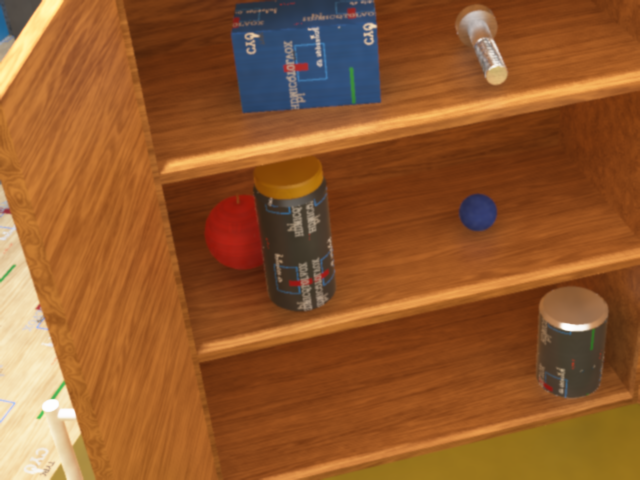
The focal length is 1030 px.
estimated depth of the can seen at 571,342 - 112 cm
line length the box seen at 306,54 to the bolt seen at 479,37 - 17 cm
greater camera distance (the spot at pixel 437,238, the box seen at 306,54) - the spot at pixel 437,238
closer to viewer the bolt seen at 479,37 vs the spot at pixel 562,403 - the bolt seen at 479,37
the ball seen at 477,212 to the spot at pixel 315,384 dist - 30 cm
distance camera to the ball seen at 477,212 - 108 cm
